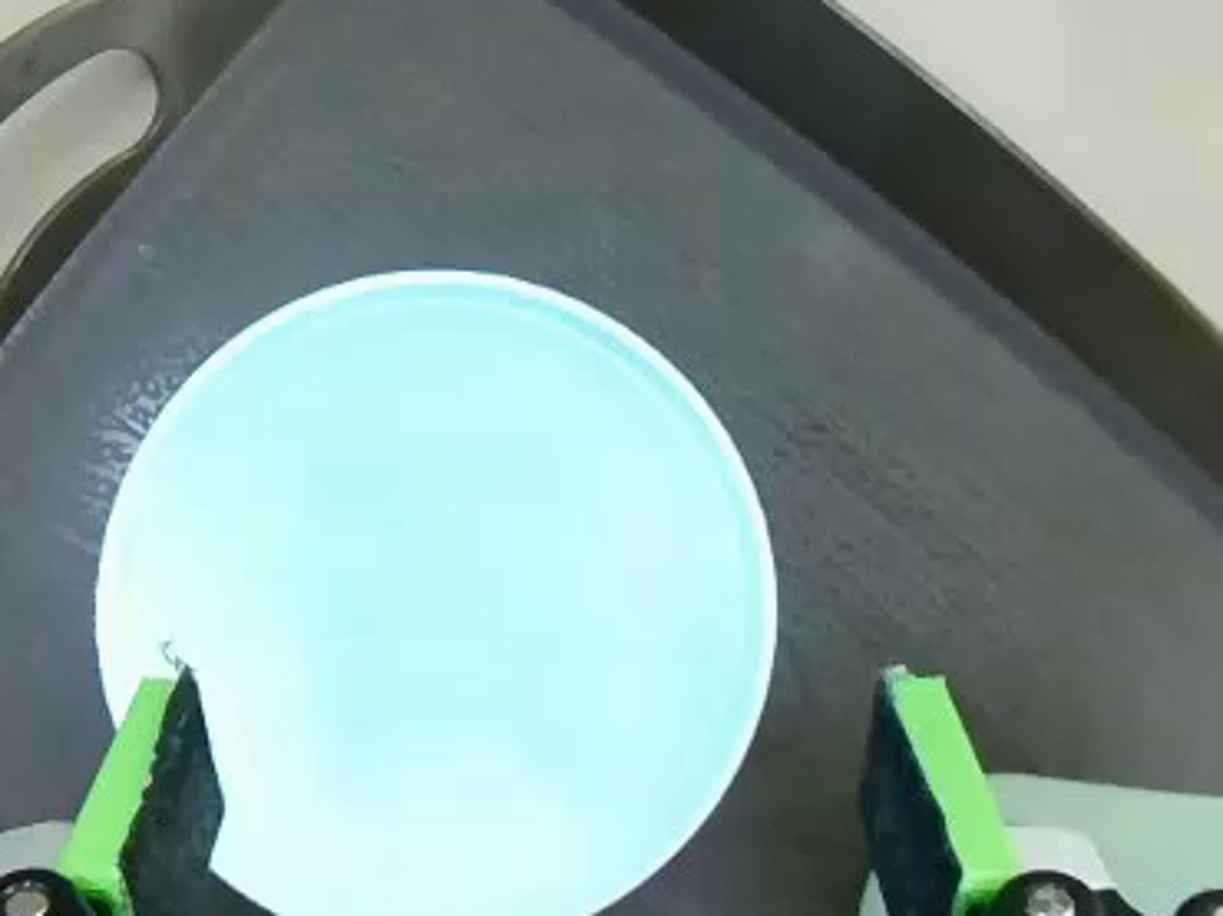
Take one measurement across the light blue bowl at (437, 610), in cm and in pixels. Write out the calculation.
Physical size ≈ 11.3 cm
Edges: (254, 323), (630, 891)
Size in pixels = √((630 − 254)² + (891 − 323)²) = 681 px
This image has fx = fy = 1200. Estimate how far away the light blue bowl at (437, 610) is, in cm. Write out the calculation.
Depth = focal length × physical size ÷ size in pixels = 1200 × 11.3 ÷ 681 = 19.9 cm
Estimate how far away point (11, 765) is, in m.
0.228
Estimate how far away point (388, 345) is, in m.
0.197
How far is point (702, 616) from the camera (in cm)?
19.6
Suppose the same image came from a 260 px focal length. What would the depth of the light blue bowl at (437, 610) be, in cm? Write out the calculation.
Depth = focal length × physical size ÷ size in pixels = 260 × 11.3 ÷ 681 = 4.3 cm
